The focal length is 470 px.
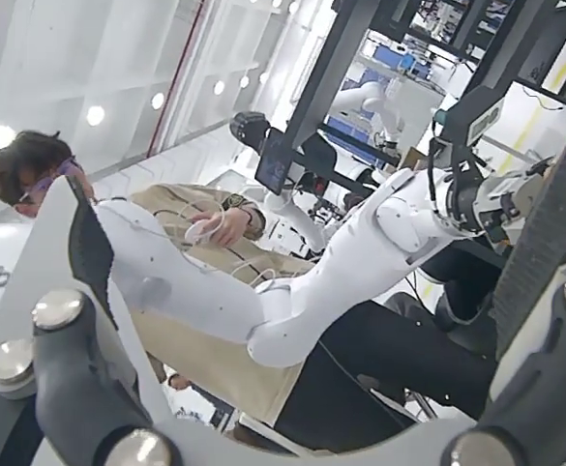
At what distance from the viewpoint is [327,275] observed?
689mm

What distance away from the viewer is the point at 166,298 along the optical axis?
2.349ft

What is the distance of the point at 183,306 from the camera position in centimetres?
72.8

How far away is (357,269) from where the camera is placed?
0.657 meters

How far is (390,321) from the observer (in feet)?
3.073
